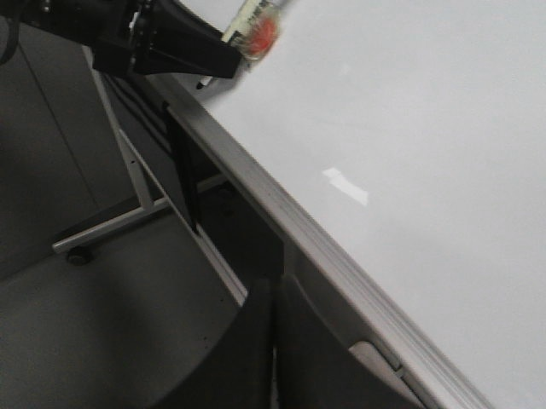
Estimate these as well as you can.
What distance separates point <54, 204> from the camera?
121.2 centimetres.
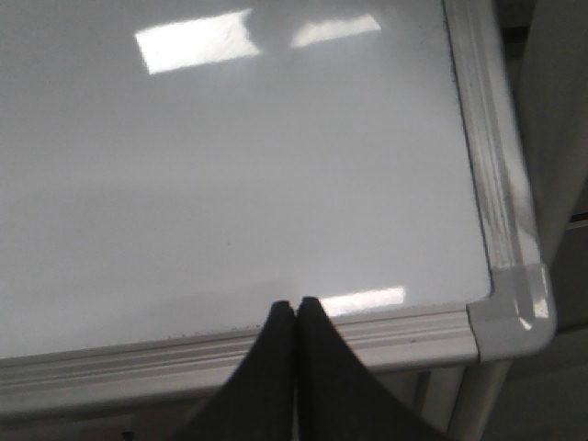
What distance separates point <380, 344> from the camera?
16.2 centimetres.
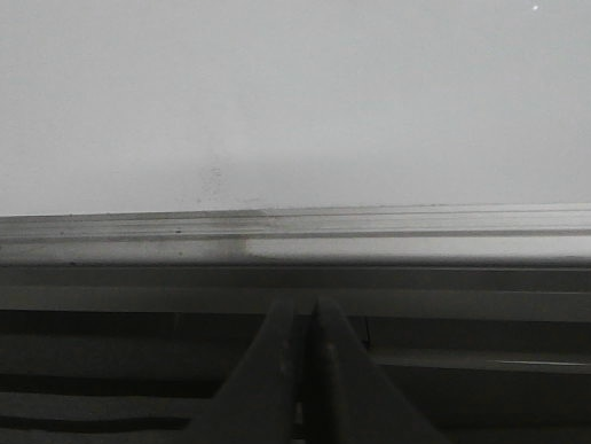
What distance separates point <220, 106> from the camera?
22.1 centimetres.
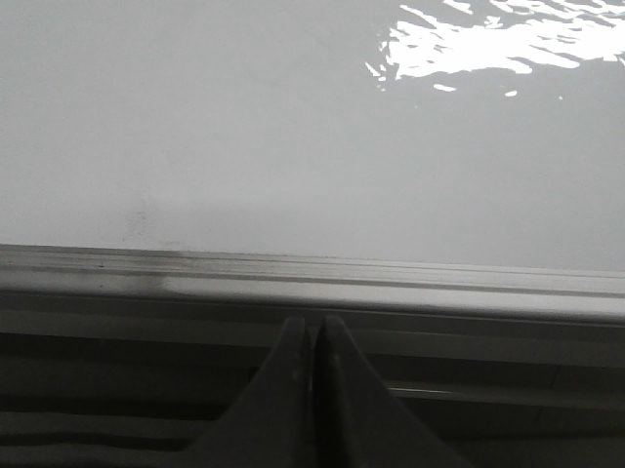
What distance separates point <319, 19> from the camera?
22.1 centimetres.
